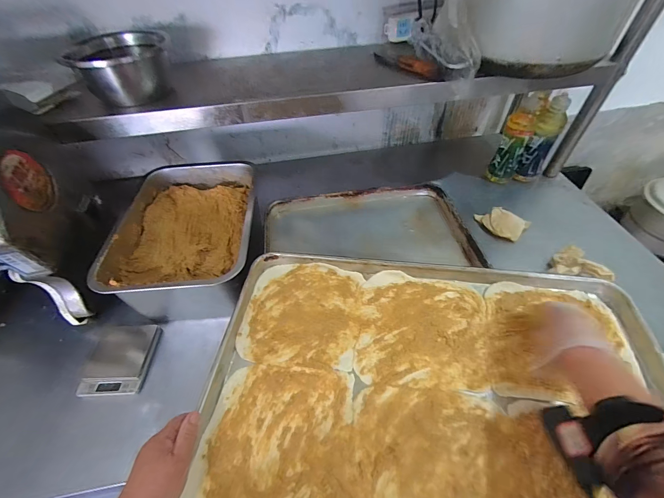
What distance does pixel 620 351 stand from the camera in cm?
44.6

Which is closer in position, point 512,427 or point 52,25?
point 512,427

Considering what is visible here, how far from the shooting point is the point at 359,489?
0.35m

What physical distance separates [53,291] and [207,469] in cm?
44.6

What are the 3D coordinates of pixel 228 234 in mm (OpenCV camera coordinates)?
(-225, -31, 668)

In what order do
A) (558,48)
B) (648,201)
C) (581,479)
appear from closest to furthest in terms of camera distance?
1. (581,479)
2. (558,48)
3. (648,201)

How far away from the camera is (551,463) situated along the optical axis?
0.36 m

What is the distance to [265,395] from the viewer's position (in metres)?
0.42

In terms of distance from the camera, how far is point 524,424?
0.39 m

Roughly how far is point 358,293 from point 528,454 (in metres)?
0.29

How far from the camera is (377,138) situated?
1.04 m

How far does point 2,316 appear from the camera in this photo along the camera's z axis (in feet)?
2.14

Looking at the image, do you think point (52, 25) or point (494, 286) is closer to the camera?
point (494, 286)

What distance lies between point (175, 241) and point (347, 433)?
20.19 inches

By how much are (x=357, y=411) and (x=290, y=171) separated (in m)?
0.72

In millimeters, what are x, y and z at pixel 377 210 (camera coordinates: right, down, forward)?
(100, -86, 684)

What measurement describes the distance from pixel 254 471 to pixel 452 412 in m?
0.25

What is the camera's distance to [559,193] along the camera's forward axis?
0.86 m

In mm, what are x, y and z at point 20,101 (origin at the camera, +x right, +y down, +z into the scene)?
(-599, -284, 594)

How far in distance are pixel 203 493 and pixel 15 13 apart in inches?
43.84

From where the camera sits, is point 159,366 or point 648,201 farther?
point 648,201

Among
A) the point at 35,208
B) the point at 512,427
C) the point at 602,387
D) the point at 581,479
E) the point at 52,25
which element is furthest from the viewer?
the point at 52,25

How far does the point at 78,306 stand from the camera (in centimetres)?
58.0
